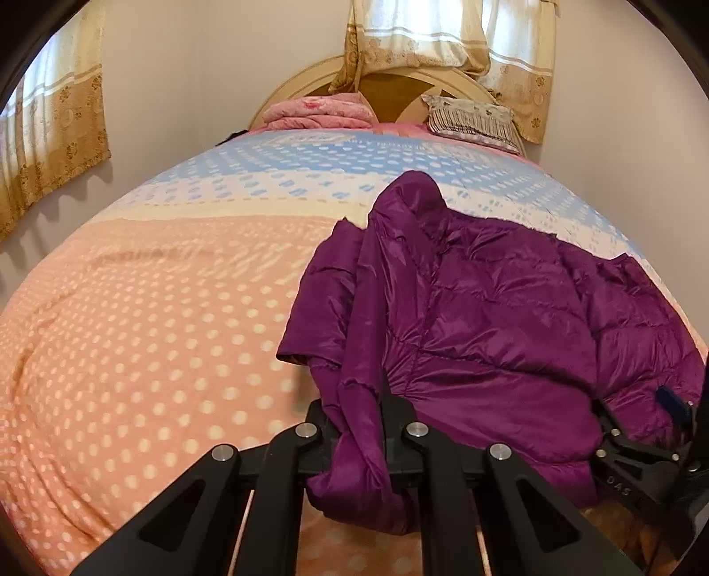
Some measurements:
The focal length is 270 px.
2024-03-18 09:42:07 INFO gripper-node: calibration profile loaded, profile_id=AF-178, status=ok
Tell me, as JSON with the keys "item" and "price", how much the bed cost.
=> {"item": "bed", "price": "can't tell from the photo"}
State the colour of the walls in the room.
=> The walls are a pale off-white.
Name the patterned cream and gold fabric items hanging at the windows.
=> Curtains
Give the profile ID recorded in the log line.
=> AF-178
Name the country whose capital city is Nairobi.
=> Nairobi is the capital of Kenya.
Could you estimate how far the bed at column 147, row 311 is from the camera (centimeters)?
=> Approx. 19.8 centimeters
